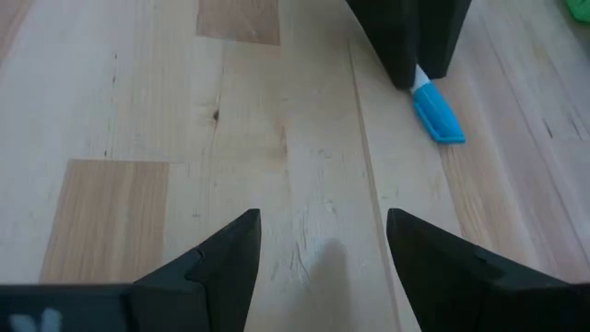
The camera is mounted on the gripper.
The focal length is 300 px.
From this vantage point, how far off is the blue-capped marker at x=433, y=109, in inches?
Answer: The blue-capped marker at x=433, y=109 sits 6.6 in from the camera.
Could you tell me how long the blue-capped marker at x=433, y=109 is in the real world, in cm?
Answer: Measured end to end, the blue-capped marker at x=433, y=109 is approximately 4.3 cm.
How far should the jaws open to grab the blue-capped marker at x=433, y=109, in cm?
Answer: The blue-capped marker at x=433, y=109 measures 1.7 cm across.
